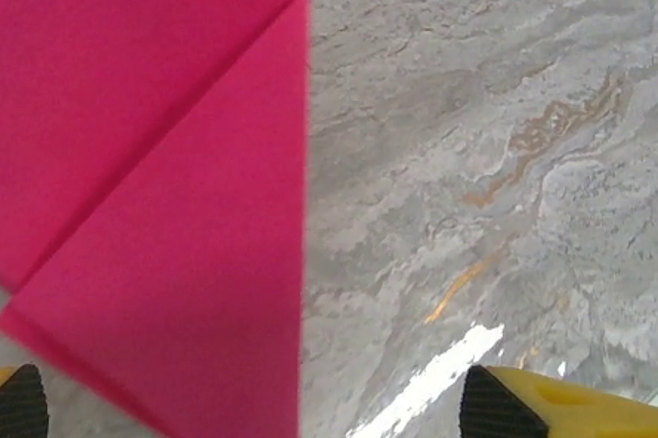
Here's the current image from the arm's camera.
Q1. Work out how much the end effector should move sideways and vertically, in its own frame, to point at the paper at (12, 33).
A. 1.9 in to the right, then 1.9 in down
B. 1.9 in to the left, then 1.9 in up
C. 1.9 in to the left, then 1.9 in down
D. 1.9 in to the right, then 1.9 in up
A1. B

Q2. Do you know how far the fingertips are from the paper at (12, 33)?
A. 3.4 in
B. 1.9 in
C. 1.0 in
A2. A

